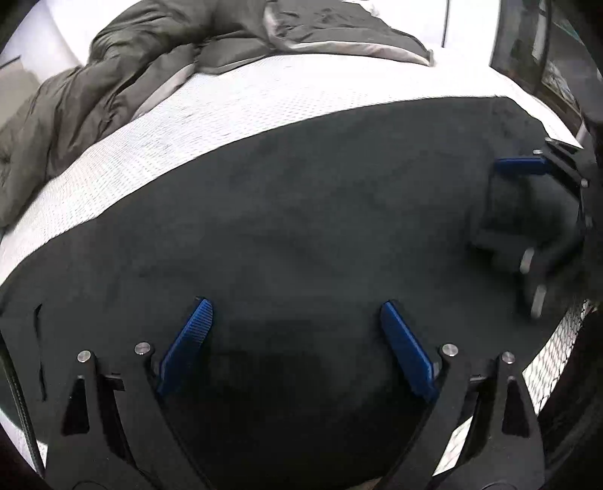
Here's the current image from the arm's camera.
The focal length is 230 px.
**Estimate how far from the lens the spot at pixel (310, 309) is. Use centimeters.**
12.3 centimeters.

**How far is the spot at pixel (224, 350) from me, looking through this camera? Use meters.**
0.114 meters.

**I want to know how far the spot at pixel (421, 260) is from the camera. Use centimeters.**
13.3 centimeters.

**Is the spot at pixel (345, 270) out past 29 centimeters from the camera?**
No.

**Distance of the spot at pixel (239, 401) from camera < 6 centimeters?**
No.

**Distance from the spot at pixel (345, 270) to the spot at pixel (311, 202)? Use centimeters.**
5.6 centimeters.

